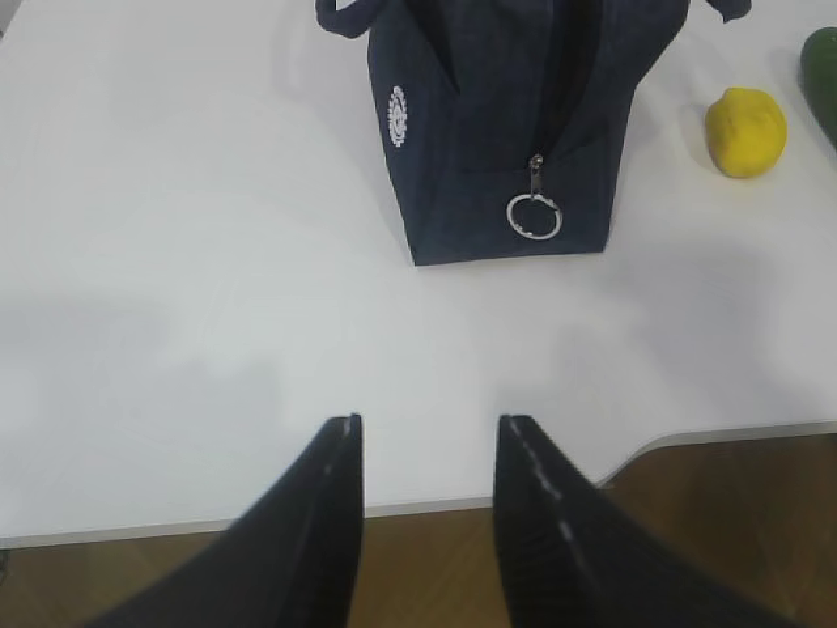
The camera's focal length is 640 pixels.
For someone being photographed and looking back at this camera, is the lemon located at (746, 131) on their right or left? left
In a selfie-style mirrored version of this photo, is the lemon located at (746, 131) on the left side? yes
